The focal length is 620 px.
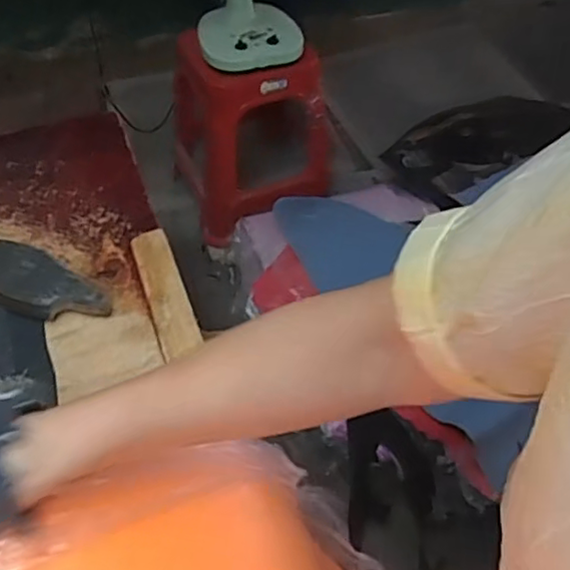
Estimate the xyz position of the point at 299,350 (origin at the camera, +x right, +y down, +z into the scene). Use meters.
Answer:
(0.006, 0.035, 0.363)

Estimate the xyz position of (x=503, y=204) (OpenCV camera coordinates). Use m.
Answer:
(0.096, -0.038, 0.284)

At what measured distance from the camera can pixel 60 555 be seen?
0.343 meters

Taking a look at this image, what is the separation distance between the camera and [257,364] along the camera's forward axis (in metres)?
0.356

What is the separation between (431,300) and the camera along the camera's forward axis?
0.321 metres

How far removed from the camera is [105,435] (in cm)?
32.5

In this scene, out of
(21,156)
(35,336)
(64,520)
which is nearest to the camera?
(64,520)

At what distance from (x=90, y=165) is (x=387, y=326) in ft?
1.417

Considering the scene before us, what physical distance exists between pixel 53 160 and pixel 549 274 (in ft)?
1.863

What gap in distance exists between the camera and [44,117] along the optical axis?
6.725 ft

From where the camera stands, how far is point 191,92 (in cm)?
149.6

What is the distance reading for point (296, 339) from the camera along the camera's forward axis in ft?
1.197

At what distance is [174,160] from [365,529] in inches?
41.52

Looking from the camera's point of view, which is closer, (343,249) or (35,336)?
(35,336)

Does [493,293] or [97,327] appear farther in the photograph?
[97,327]

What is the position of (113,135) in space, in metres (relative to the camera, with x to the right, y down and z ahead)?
(-0.202, -0.177, 0.693)

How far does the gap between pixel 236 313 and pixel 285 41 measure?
2.149ft

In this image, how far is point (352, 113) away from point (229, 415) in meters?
1.736

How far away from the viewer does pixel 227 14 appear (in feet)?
4.485

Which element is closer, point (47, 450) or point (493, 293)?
point (493, 293)

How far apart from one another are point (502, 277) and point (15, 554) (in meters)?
0.279

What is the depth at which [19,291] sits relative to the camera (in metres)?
0.527

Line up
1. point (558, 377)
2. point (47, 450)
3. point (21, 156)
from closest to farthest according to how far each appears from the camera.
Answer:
point (558, 377)
point (47, 450)
point (21, 156)
